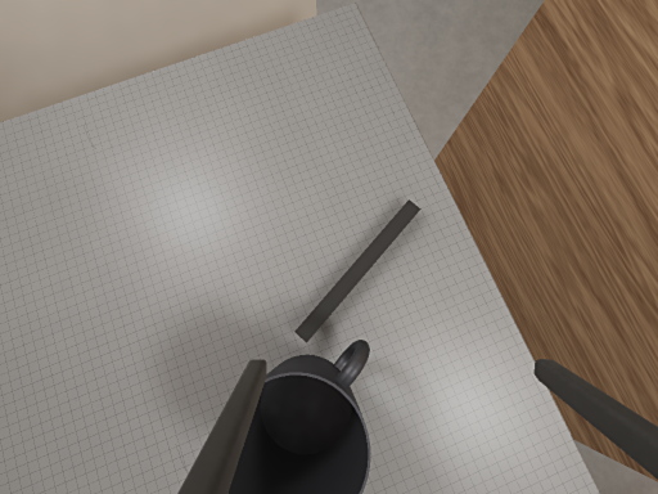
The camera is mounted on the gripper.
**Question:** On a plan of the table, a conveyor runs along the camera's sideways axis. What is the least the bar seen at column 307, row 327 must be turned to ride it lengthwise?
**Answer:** Approximately 49 deg

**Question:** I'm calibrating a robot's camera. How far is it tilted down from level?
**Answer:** Approximately 79 deg

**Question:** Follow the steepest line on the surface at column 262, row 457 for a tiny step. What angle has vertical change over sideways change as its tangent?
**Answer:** Approximately 89 deg

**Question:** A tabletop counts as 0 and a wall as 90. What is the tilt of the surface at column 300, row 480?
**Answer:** Approximately 89 deg

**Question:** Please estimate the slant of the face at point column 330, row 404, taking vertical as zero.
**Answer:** Approximately 90 deg

